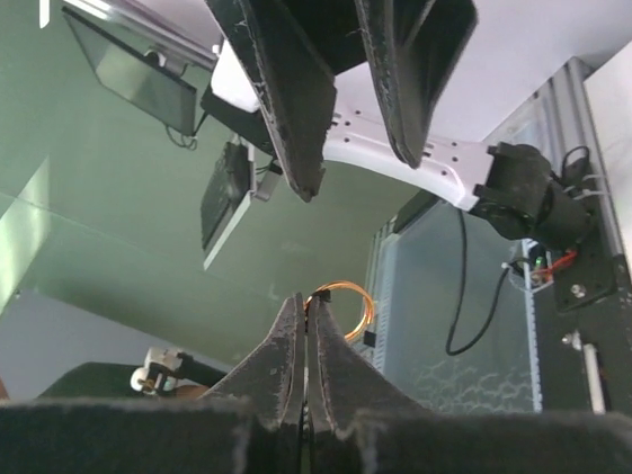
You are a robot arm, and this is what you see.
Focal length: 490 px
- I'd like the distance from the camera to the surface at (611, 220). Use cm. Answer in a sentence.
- Along the camera's viewing axis, the surface at (611, 220) is 52.8 centimeters out.
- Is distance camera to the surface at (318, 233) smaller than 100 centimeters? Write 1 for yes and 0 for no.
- 0
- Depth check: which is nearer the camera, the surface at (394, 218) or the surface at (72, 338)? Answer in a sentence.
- In the comparison between the surface at (394, 218) and the surface at (72, 338), the closer to the camera is the surface at (394, 218).
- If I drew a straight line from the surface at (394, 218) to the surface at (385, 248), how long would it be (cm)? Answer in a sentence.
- The distance of the surface at (394, 218) from the surface at (385, 248) is about 7.0 centimeters.
